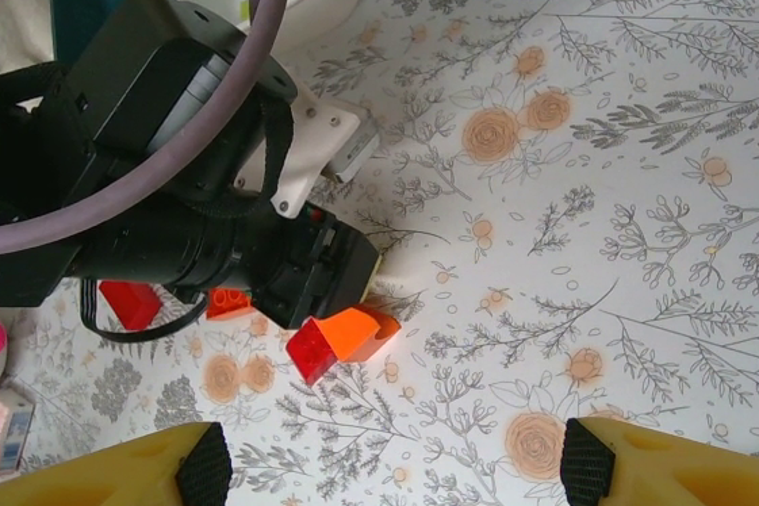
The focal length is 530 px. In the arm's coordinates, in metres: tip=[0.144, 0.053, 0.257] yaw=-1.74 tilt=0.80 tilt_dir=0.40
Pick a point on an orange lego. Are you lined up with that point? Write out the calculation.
Orange lego: pixel (227, 303)
Where the gripper would land if lowered straight down: (596, 378)
Error right in the image ≈ -0.274 m
Error up in the image ≈ 0.058 m
Image right, in the arm's axes = (cos(yaw), sin(yaw)) = (cos(-1.74), sin(-1.74)) = (-0.168, -0.986)
Image up, in the arm's axes = (-sin(yaw), cos(yaw)) = (0.986, -0.168)
Move = error right × image right + error up × image up = -0.274 × (-0.168, -0.986) + 0.058 × (0.986, -0.168) = (0.103, 0.260) m
Goal = tip + move = (0.144, 0.053) + (0.103, 0.260) = (0.247, 0.313) m
Length of the move = √(0.103² + 0.260²) = 0.280 m
Lined up (within 0.02 m)? 0.280 ≥ 0.02, so no
